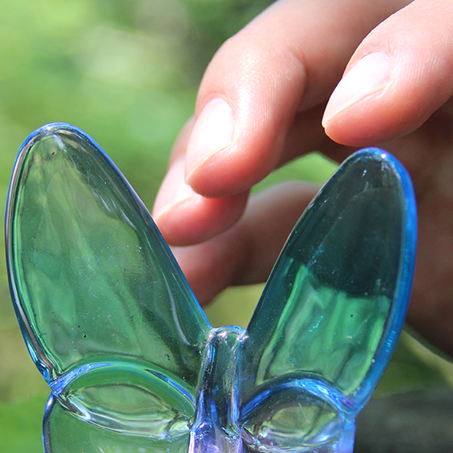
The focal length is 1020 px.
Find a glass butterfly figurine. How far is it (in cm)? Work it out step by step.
Position in the image: (192, 374)
Endpoints: (9, 276), (362, 405)
Apparent size = sqrt((362 - 9)^2 + (405 - 276)^2) = 376 px
Actual size: about 5.9 cm
Distance from the camera = focal length * actual size / apparent size = 1020 * 5.9 / 376 = 16.0 cm
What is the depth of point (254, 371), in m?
0.157
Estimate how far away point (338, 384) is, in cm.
15.0
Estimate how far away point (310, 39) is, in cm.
19.5
